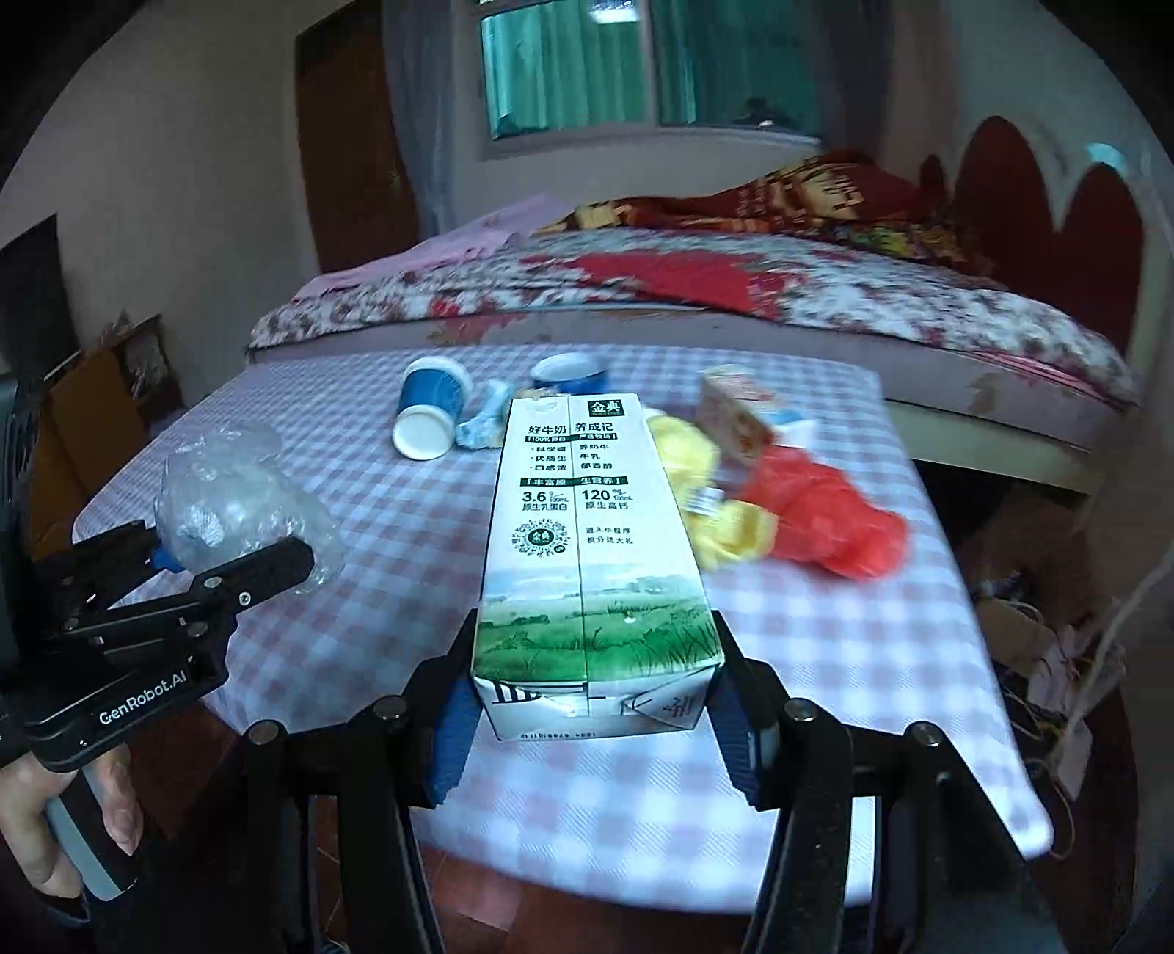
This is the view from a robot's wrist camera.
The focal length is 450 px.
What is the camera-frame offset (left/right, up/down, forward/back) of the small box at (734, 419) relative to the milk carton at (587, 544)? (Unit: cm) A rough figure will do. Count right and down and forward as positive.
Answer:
11, -7, 20
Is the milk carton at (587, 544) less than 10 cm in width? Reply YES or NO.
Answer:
YES
